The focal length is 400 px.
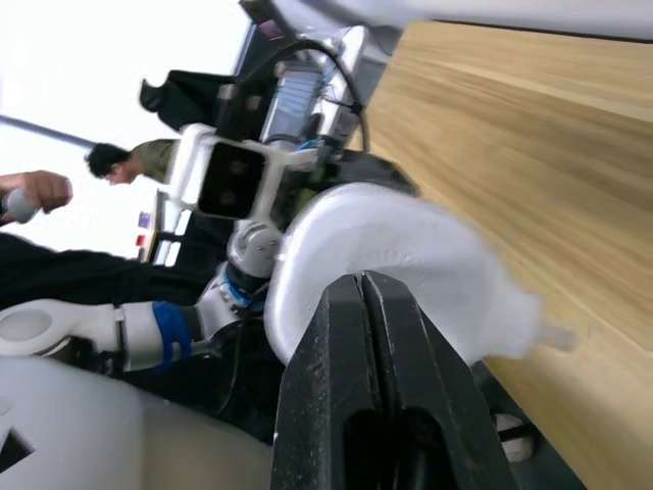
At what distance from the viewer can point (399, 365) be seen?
6.2 centimetres

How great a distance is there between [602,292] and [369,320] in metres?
0.339

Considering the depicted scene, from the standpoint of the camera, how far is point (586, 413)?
31.9 cm

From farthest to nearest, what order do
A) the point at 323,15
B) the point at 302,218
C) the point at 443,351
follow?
1. the point at 323,15
2. the point at 302,218
3. the point at 443,351

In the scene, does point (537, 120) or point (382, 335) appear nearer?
point (382, 335)

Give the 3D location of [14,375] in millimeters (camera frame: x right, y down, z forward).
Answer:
(-222, 89, 278)

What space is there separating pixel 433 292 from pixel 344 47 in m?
1.000

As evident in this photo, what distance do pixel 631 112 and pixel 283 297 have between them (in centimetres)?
39.2

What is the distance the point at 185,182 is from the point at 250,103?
2.20 inches

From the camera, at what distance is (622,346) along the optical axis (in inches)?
12.11

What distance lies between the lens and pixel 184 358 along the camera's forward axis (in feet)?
1.352

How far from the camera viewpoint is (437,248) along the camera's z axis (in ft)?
0.382

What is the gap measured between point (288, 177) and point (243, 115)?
0.141 ft

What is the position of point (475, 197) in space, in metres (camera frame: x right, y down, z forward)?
(0.180, -0.062, 0.481)

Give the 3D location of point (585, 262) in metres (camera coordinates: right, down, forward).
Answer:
(0.227, 0.013, 0.348)

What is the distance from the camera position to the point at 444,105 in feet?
1.883

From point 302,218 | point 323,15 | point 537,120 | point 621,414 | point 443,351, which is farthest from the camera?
point 323,15

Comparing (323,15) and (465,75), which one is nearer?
(465,75)

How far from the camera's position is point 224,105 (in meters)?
0.214

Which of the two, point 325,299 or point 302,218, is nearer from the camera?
point 325,299

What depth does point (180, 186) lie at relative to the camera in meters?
0.214

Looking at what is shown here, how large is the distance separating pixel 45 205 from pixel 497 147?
912mm

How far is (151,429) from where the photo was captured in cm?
28.9
